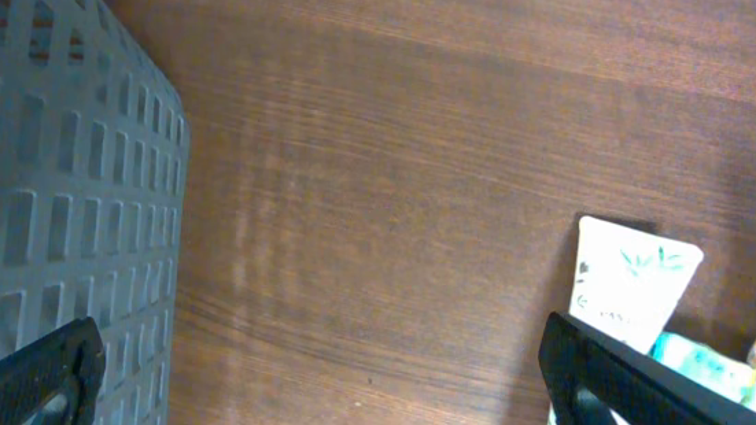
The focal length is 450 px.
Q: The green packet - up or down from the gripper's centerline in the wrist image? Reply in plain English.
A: Nudge it down.
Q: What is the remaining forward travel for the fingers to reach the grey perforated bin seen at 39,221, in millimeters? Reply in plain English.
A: About 72 millimetres, forward only.
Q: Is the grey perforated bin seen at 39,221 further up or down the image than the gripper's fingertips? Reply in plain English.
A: In the image, the grey perforated bin seen at 39,221 appears further up.
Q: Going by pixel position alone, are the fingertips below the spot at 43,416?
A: No.
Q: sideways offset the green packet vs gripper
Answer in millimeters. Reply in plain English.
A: 271 millimetres to the right, roughly.
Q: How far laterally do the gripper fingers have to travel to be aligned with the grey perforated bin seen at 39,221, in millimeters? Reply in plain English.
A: 108 millimetres to the left, approximately.
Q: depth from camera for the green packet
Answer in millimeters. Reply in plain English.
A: 299 millimetres, roughly.
